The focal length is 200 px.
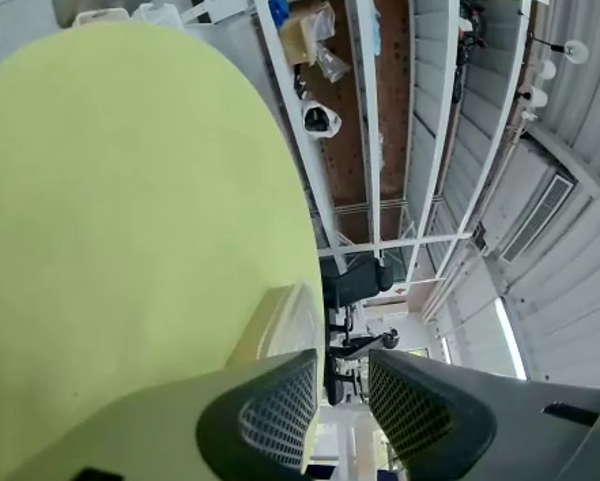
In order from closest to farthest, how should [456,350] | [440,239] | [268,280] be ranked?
[268,280], [440,239], [456,350]

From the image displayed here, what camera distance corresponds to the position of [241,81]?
257 mm

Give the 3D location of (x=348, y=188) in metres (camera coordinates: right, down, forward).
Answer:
(0.541, -0.595, 2.250)

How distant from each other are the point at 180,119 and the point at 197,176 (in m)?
0.052

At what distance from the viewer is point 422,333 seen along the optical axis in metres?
4.213

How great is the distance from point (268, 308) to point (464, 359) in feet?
16.508

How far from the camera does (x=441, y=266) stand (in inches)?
88.30

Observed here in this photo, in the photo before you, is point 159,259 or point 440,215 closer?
point 159,259

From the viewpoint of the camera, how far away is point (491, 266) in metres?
2.213

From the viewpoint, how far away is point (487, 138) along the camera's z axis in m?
0.995

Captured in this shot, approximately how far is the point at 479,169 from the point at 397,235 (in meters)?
1.662

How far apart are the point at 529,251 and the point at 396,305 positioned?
3410mm

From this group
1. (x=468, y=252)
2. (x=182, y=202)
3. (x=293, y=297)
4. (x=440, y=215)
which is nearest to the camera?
(x=182, y=202)

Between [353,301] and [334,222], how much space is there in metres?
0.858

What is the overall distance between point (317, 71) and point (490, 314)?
4.133 metres

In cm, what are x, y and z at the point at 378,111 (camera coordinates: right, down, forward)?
(63.5, -113.9, 153.3)

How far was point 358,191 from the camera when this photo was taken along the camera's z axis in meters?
2.260

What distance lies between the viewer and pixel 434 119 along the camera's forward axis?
1.049m

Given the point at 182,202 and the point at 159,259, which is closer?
the point at 159,259

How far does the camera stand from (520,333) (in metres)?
1.563

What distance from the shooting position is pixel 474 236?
2470mm

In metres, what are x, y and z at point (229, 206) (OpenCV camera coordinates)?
(-0.076, -0.036, 0.221)

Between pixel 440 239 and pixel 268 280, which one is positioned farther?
pixel 440 239
